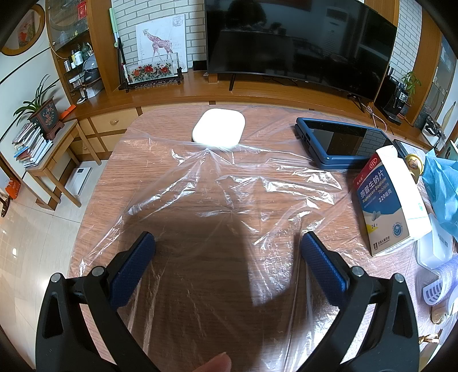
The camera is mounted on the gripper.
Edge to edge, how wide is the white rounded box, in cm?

4.4

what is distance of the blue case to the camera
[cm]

15.0

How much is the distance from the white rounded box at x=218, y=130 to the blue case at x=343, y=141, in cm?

12.9

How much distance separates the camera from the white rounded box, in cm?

15.5

